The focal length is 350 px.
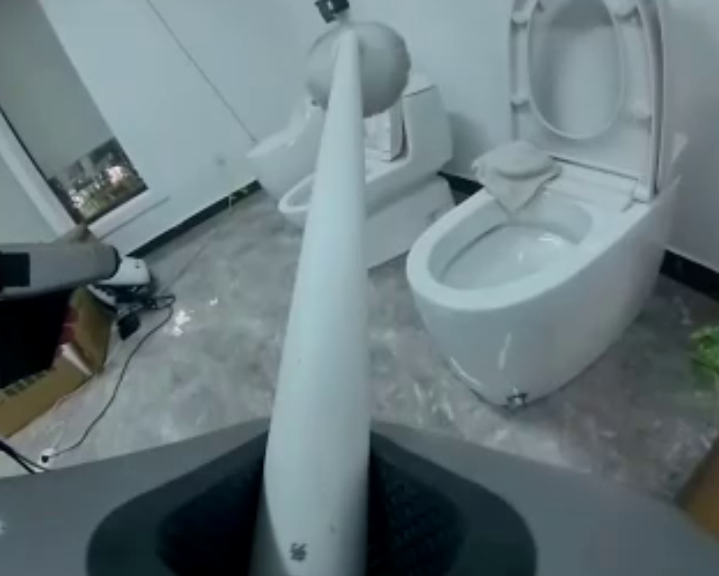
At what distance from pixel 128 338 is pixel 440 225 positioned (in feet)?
5.77

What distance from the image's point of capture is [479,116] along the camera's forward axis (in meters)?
1.26

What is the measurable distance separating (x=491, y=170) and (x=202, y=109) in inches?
94.02

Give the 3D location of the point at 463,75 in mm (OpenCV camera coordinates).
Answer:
(420, -805, 1187)

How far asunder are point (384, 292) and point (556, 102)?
0.86m

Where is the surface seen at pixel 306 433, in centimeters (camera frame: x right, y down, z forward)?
(-1.2, 3.4, 7.9)

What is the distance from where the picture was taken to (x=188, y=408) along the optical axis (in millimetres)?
1195

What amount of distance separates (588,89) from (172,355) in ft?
5.77

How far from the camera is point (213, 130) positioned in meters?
2.41

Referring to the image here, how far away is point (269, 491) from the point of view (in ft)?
0.24

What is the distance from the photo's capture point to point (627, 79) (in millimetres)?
511

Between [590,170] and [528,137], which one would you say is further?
[528,137]

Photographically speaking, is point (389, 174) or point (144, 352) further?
point (144, 352)

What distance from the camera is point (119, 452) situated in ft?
3.65

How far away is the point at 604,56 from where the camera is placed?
559 mm

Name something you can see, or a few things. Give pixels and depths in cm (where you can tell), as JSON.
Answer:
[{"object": "toilet", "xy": [539, 264]}, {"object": "handle", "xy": [317, 334], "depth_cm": 9.5}]

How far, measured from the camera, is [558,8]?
1.895ft
